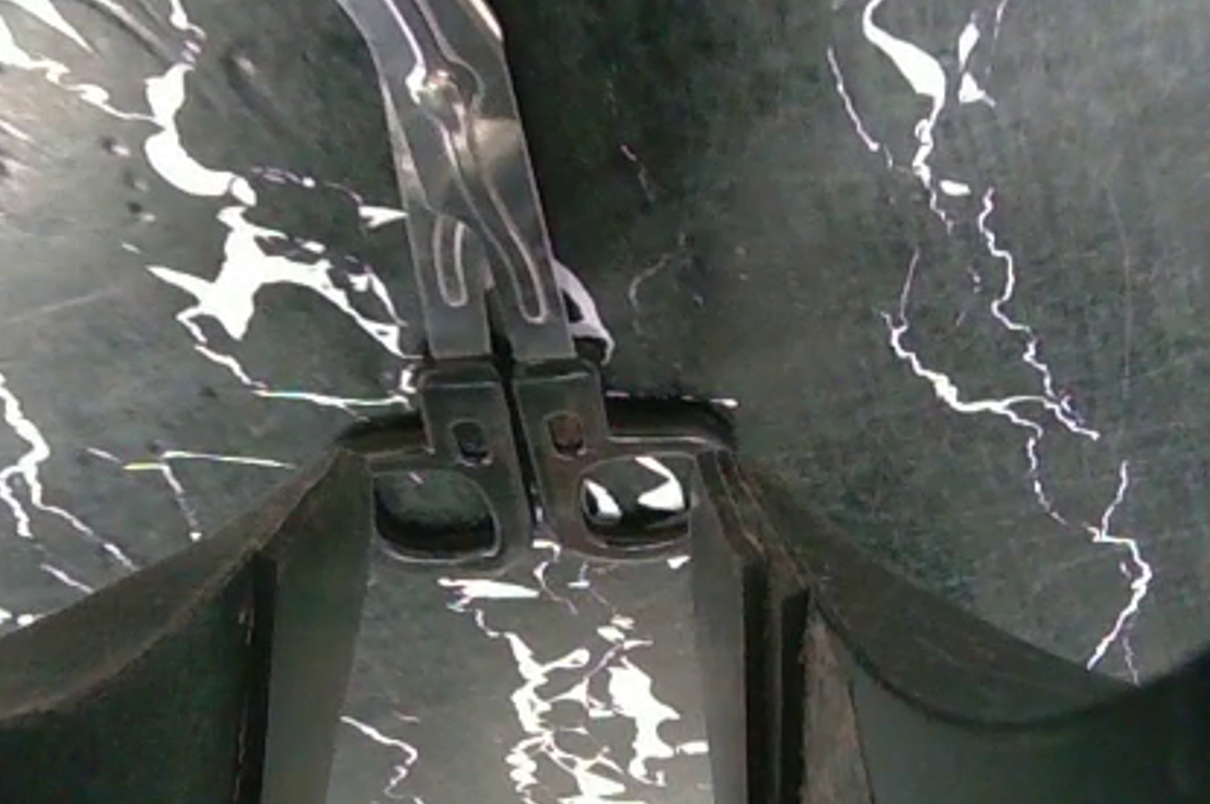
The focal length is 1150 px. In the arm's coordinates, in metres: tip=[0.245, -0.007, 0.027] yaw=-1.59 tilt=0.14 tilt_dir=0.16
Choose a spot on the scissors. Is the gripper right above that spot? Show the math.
Scissors: at (520, 423)
Spot straight below the gripper: (533, 387)
Error right in the picture: about -0.002 m
Error up in the picture: about -0.008 m
Picture right, in the arm's axes = (cos(yaw), sin(yaw)) = (cos(-1.59), sin(-1.59)) = (-0.019, -1.000)
Picture up, in the arm's axes = (-sin(yaw), cos(yaw)) = (1.000, -0.019)
Move = error right * picture right + error up * picture up = -0.002 * (-0.019, -1.000) + (-0.008) * (1.000, -0.019) = (-0.008, 0.002) m
Goal = tip + move = (0.245, -0.007) + (-0.008, 0.002) = (0.237, -0.005) m
Length of the move = sqrt((-0.008)^2 + 0.002^2) = 0.008 m
Lined up (within 0.02 m)? 0.008 < 0.02, so yes
